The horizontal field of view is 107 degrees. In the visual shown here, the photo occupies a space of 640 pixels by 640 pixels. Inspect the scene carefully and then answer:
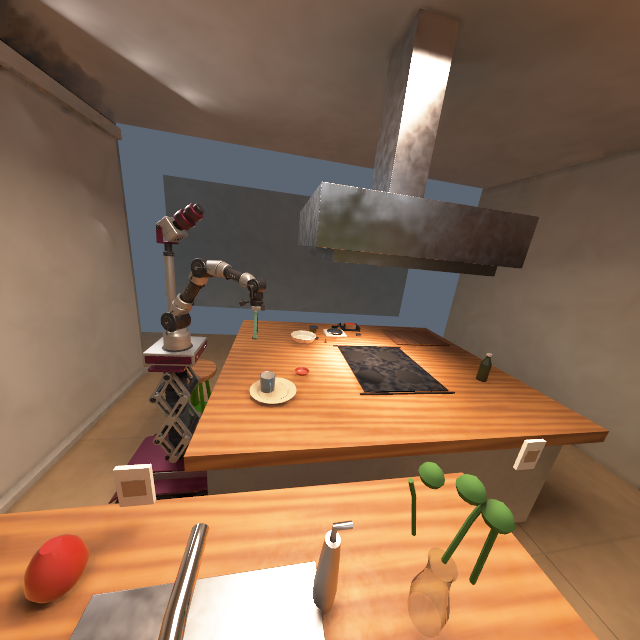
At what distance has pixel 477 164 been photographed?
295.3 centimetres

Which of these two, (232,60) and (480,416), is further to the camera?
(232,60)

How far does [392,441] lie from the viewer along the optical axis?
3.676ft

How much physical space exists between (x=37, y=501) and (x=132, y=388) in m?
1.310

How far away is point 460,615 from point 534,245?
12.691ft

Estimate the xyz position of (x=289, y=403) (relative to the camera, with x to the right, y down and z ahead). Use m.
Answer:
(-0.169, 0.462, 1.313)

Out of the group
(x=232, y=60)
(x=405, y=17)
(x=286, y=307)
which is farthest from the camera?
(x=286, y=307)

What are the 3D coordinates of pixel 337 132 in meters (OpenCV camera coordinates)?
(0.186, -1.994, 2.521)

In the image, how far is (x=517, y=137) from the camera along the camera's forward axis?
2255 mm

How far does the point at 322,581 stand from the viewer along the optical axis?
0.555 metres

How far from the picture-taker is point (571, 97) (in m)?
1.675

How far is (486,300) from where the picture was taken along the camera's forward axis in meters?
3.737

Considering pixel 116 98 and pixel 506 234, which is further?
pixel 116 98

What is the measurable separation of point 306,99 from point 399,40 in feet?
2.943

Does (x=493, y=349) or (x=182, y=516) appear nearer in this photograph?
(x=182, y=516)

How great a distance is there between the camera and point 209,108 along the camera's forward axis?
2315 millimetres

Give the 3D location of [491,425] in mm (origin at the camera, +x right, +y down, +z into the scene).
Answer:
(945, 582, 1307)

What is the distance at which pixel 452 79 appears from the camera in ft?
5.332

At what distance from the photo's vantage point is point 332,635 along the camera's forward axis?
0.551 meters

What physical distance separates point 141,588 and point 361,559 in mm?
572

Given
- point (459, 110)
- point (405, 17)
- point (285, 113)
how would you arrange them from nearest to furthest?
point (405, 17) → point (459, 110) → point (285, 113)

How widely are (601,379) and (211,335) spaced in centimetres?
534.1

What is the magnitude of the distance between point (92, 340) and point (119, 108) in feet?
7.997
